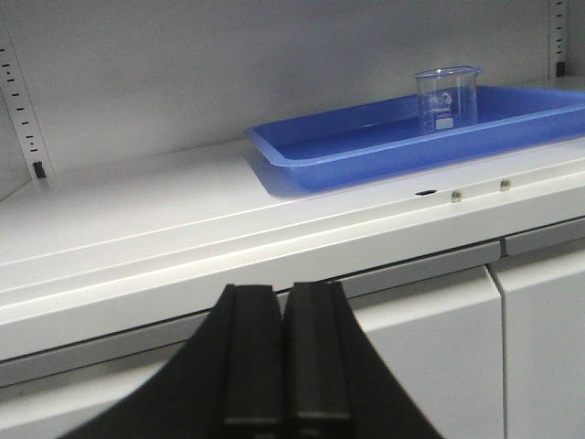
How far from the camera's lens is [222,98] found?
2.263ft

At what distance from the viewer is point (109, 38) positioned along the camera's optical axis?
25.07 inches

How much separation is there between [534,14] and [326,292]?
84.5 centimetres

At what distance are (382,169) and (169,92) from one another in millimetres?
404

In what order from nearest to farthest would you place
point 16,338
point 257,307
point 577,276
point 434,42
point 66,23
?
1. point 257,307
2. point 16,338
3. point 577,276
4. point 66,23
5. point 434,42

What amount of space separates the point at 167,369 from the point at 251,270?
8.37 inches

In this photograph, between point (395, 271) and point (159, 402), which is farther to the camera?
point (395, 271)

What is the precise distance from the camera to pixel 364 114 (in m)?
0.617

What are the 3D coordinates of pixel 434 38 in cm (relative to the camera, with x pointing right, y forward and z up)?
(24.6, 73.6, 26.1)

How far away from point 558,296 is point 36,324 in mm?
361

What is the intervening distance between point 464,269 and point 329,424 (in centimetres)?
29.4

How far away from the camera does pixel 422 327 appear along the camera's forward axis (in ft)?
1.075

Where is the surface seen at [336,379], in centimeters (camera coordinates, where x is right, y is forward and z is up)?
(0.9, 7.7, -3.1)

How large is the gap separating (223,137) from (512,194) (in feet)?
1.525

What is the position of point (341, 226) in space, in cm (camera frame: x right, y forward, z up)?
(4.2, 32.1, -1.9)

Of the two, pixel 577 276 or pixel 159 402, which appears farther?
pixel 577 276

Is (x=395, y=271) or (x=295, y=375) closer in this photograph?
(x=295, y=375)

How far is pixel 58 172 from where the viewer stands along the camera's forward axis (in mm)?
669

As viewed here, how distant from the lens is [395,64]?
73.3cm

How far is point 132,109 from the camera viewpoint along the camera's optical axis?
0.667 meters

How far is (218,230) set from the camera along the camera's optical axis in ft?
1.104

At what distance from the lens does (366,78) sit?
729 millimetres

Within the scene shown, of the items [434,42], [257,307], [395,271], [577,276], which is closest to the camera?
[257,307]
